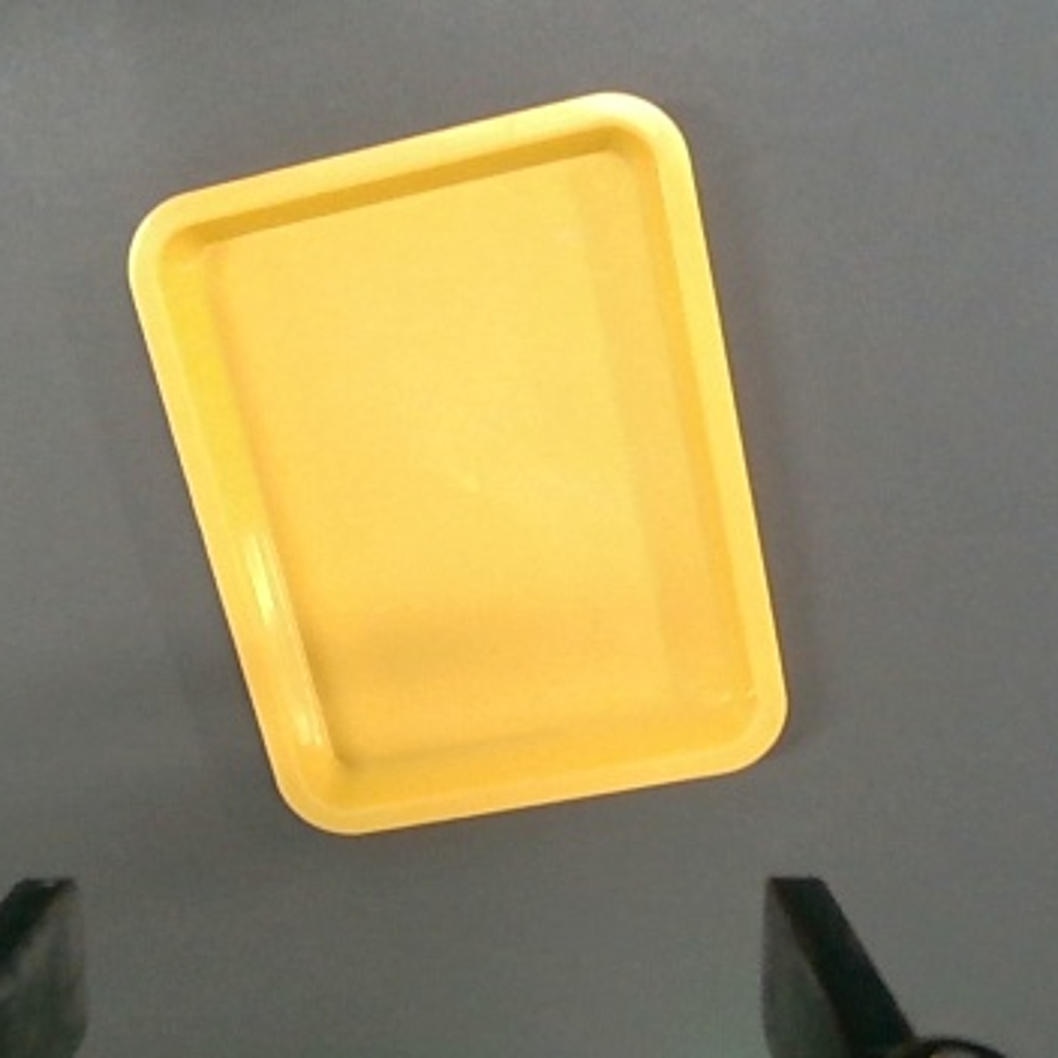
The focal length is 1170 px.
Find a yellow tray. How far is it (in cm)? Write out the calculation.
Position in the image: (440, 347)
Opposite edges: (393, 145), (534, 803)
Size in the image = √((534 − 393)² + (803 − 145)²) = 673 px
Actual size ≈ 33.2 cm
Depth = focal length × actual size ÷ size in the image = 1170 × 33.2 ÷ 673 = 57.7 cm
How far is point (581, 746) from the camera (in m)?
0.61
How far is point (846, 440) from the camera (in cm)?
56.6
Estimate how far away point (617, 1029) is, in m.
0.66
